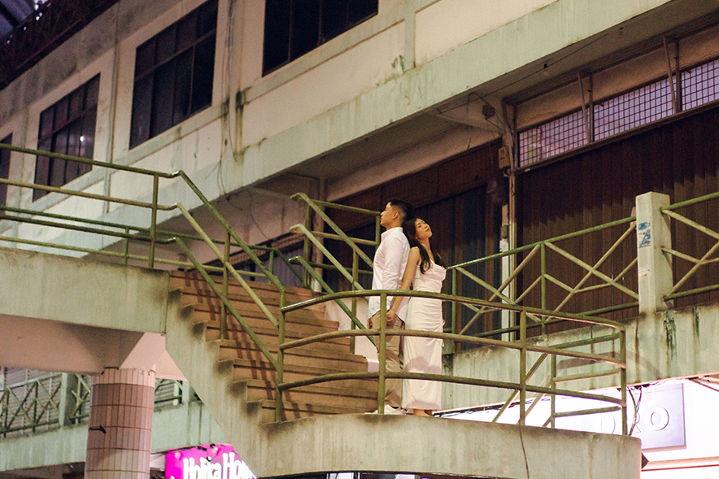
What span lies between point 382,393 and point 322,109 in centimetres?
840

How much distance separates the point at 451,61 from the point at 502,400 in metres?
4.58

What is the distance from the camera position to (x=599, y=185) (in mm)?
13655

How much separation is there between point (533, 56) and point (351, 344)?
161 inches

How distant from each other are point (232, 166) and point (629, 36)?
803 cm

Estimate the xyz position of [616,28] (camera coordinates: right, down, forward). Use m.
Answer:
(2.91, -2.38, 12.19)

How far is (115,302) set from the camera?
515 inches

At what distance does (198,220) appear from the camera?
20772 millimetres

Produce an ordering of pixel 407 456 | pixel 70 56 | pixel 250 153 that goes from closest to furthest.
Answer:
pixel 407 456 < pixel 250 153 < pixel 70 56

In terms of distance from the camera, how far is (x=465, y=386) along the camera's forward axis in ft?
42.7

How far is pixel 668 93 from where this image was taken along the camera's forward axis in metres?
12.9

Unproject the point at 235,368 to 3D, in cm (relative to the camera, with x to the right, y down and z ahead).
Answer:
(-125, 131, 1113)

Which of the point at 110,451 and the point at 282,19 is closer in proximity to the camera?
the point at 110,451

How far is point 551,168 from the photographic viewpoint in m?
14.5

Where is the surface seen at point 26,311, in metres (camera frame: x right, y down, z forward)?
(-3.81, 0.83, 12.65)

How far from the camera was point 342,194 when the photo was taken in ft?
60.5

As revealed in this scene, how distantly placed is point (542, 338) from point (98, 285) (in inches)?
207

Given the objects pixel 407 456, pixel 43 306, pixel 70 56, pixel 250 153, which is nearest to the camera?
pixel 407 456

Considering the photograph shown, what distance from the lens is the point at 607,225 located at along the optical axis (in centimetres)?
1111

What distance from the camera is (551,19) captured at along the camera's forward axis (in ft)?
42.2

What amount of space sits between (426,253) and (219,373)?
101 inches

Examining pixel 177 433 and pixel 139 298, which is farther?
pixel 177 433

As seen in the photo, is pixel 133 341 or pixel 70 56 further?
pixel 70 56
